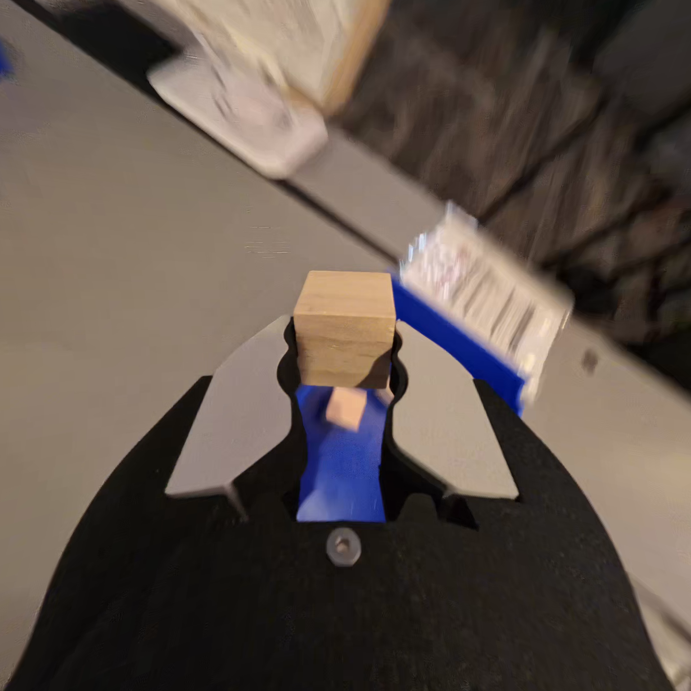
Question: Which sits further from the lens, the point at x=529, y=463 or the point at x=221, y=137?
Answer: The point at x=221, y=137.

Question: how far between the point at x=551, y=466 and the point at x=26, y=279
Answer: 467mm.

Question: Camera distance of the point at x=551, y=466?
Answer: 67mm.

Question: Check whether the point at x=404, y=397 lies at a greater depth than the point at x=26, y=279.
Answer: No.

Question: Of the point at x=603, y=510 and the point at x=451, y=570, which has the smaller depth?
Answer: The point at x=451, y=570.

